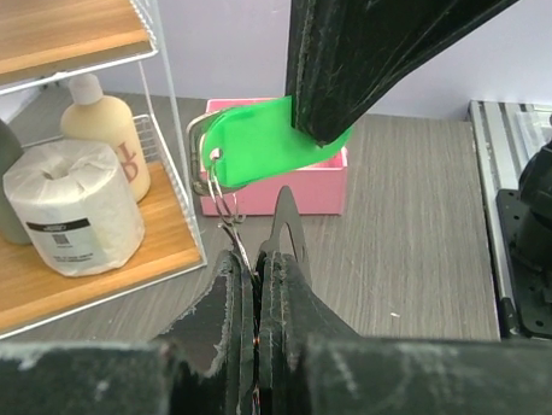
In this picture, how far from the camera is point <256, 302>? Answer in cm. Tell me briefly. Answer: It's 11.2 cm away.
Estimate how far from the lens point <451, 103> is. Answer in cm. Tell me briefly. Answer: About 73.6 cm from the camera.
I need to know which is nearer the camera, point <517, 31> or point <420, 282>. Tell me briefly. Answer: The closer one is point <420, 282>.
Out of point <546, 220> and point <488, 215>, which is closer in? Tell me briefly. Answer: It looks like point <546, 220> is nearer.
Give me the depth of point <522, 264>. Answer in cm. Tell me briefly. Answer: It's roughly 48.6 cm from the lens.
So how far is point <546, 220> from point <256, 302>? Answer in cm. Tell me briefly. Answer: About 42.4 cm apart.
